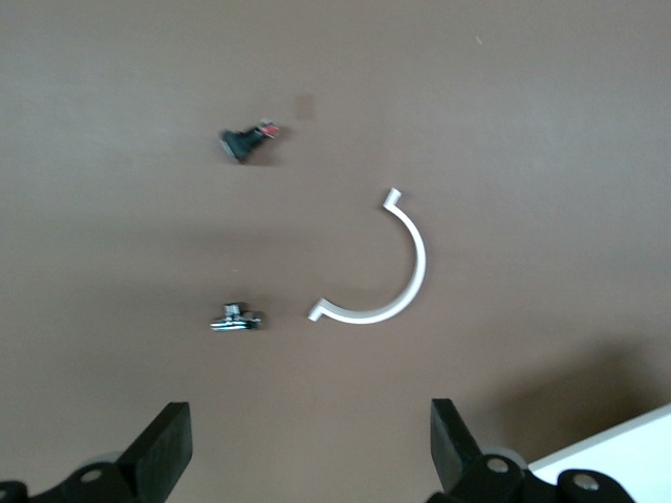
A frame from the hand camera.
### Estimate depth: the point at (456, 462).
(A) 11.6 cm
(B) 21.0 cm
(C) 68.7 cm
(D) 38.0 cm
A

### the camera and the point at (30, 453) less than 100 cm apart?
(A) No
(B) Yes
B

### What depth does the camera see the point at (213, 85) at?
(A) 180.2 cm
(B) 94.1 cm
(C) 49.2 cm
C

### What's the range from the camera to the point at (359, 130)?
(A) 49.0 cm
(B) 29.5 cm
A

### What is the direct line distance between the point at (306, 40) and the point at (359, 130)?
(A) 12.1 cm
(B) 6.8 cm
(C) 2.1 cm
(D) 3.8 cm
A

